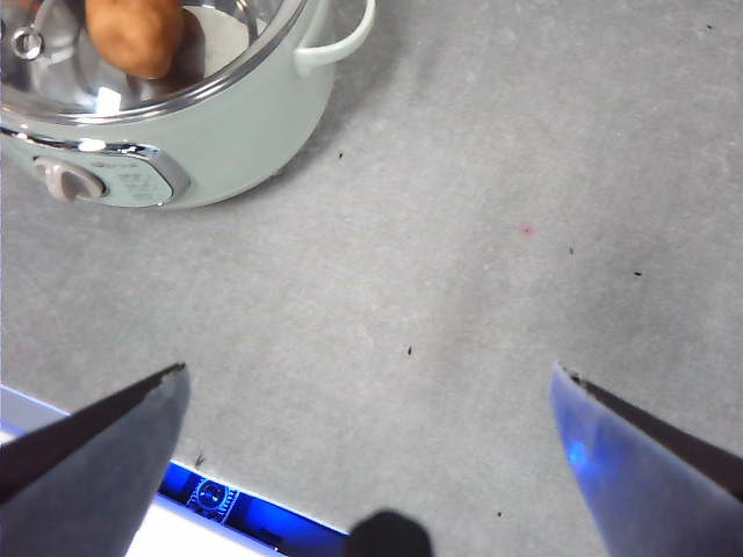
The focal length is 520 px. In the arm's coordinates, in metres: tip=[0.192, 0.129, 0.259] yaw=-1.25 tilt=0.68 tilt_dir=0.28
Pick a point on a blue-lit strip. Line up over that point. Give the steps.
Blue-lit strip: pixel (250, 513)
Where the gripper would land: (362, 420)
Error right in the picture ≈ -0.016 m
Error up in the picture ≈ -0.023 m
Picture right, in the arm's axes = (cos(yaw), sin(yaw)) = (cos(-1.25), sin(-1.25)) = (0.315, -0.949)
Picture up, in the arm's axes = (-sin(yaw), cos(yaw)) = (0.949, 0.315)
Move = error right * picture right + error up * picture up = -0.016 * (0.315, -0.949) + (-0.023) * (0.949, 0.315) = (-0.027, 0.008) m
Goal = tip + move = (0.192, 0.129) + (-0.027, 0.008) = (0.165, 0.137) m
Length of the move = sqrt((-0.027)^2 + 0.008^2) = 0.028 m
Lined up to begin with (within 0.02 m)? 0.028 >= 0.02, so no
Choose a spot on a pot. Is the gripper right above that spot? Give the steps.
Pot: pixel (219, 128)
Where the gripper would land: (362, 420)
Error right in the picture ≈ -0.089 m
Error up in the picture ≈ 0.160 m
Picture right, in the arm's axes = (cos(yaw), sin(yaw)) = (cos(-1.25), sin(-1.25)) = (0.315, -0.949)
Picture up, in the arm's axes = (-sin(yaw), cos(yaw)) = (0.949, 0.315)
Move = error right * picture right + error up * picture up = -0.089 * (0.315, -0.949) + 0.160 * (0.949, 0.315) = (0.124, 0.135) m
Goal = tip + move = (0.192, 0.129) + (0.124, 0.135) = (0.316, 0.264) m
Length of the move = sqrt(0.124^2 + 0.135^2) = 0.183 m
Lined up (within 0.02 m)? 0.183 >= 0.02, so no
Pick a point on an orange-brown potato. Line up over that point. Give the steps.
Orange-brown potato: pixel (132, 33)
Where the gripper would land: (362, 420)
Error right in the picture ≈ -0.148 m
Error up in the picture ≈ 0.222 m
Picture right, in the arm's axes = (cos(yaw), sin(yaw)) = (cos(-1.25), sin(-1.25)) = (0.315, -0.949)
Picture up, in the arm's axes = (-sin(yaw), cos(yaw)) = (0.949, 0.315)
Move = error right * picture right + error up * picture up = -0.148 * (0.315, -0.949) + 0.222 * (0.949, 0.315) = (0.164, 0.210) m
Goal = tip + move = (0.192, 0.129) + (0.164, 0.210) = (0.356, 0.339) m
Length of the move = sqrt(0.164^2 + 0.210^2) = 0.266 m
Lined up to begin with (within 0.02 m)? 0.266 >= 0.02, so no
